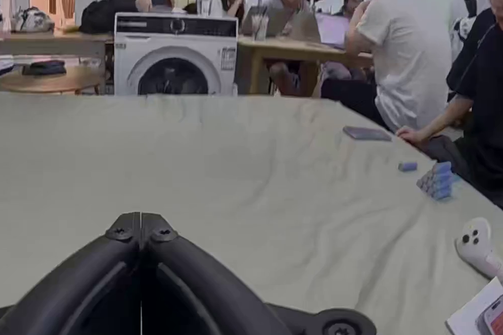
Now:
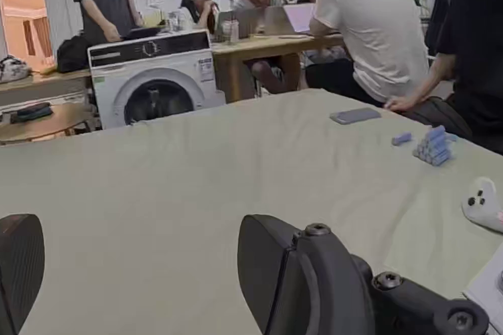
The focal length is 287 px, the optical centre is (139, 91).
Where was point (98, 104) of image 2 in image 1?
[114, 70]
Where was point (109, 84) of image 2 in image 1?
[130, 52]
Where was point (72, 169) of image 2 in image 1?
[82, 127]
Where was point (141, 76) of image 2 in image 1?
[163, 50]
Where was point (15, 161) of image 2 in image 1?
[25, 109]
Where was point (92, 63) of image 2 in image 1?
[117, 29]
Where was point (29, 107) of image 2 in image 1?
[43, 61]
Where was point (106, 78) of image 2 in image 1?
[128, 46]
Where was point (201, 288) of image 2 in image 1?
hidden
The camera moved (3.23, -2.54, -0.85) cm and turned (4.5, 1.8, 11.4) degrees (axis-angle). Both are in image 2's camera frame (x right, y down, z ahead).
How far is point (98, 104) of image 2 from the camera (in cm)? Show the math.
In image 1: (114, 70)
Lens distortion: small
Without the rotation = (114, 70) rotated by (-4.5, -1.8, -11.4) degrees = (104, 99)
Disparity in x = 104 − 98 = 6 px, too small to triangulate
Estimated depth ≈ 138.5 cm
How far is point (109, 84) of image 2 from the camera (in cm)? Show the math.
In image 1: (130, 52)
Lens distortion: small
Without the rotation = (130, 52) rotated by (-4.5, -1.8, -11.4) degrees = (116, 78)
Disparity in x = 116 − 109 = 7 px, too small to triangulate
Estimated depth ≈ 136.1 cm
